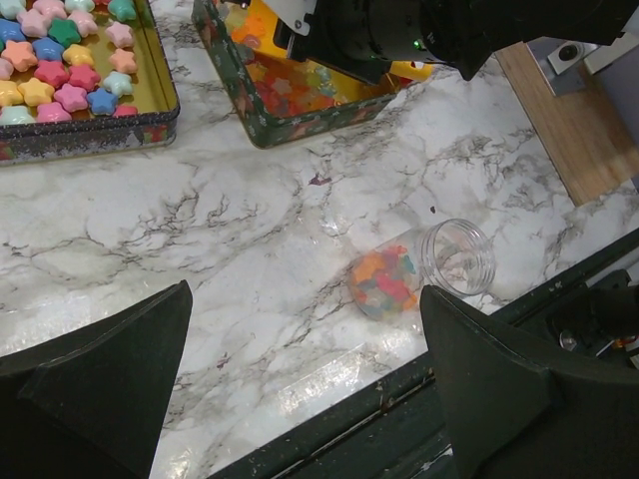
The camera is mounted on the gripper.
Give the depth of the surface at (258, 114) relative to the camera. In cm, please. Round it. 36 cm
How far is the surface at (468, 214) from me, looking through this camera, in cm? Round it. 49 cm
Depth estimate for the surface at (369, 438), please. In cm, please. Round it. 36 cm
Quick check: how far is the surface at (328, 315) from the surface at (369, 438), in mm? 119 mm
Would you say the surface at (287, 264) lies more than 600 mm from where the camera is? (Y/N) N
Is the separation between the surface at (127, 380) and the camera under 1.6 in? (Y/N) N
